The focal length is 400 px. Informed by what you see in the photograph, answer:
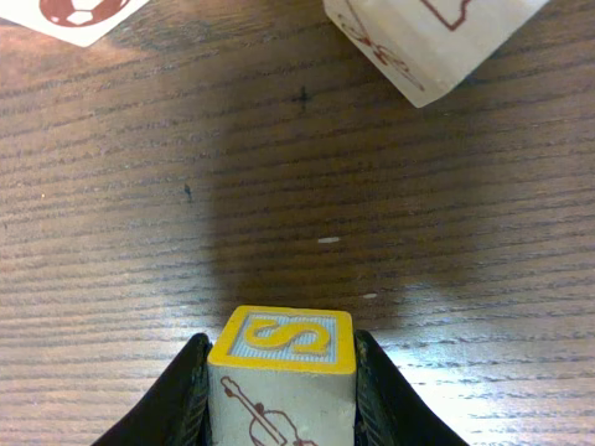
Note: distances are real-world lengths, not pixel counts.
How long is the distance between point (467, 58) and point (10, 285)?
0.133m

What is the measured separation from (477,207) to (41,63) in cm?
11.7

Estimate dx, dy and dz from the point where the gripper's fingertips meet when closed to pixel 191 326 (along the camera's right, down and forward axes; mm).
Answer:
(-24, -5, 17)

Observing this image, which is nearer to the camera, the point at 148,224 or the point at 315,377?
the point at 315,377

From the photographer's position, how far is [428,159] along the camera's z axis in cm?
9.6

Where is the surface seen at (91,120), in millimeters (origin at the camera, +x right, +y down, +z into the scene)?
(-55, -27, 104)

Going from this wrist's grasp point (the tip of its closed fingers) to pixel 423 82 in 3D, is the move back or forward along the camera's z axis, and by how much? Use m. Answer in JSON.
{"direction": "back", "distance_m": 0.025}

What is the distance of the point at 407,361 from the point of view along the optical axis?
0.106 metres

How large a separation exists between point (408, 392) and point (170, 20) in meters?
0.097

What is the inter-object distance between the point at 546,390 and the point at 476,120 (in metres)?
0.069

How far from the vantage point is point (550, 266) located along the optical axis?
0.320 ft

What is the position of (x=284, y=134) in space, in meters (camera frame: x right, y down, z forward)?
(-0.003, -0.022, 0.099)

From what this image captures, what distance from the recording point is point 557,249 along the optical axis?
0.317 ft

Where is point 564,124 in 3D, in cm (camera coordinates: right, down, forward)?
(5.9, -2.2, 9.1)

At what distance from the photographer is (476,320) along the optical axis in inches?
4.01

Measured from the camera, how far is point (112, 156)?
0.344ft

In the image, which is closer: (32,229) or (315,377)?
(315,377)

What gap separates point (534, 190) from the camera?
9.5 centimetres

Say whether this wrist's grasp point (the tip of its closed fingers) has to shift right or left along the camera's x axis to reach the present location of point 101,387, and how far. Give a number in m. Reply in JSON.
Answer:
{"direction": "left", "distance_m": 0.054}

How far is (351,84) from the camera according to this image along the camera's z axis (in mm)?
95

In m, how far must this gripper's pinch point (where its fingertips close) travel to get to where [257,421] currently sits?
0.017

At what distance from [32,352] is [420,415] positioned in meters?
0.117

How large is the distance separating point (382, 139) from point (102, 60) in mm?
74

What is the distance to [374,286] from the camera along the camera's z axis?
0.338ft

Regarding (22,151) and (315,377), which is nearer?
(315,377)
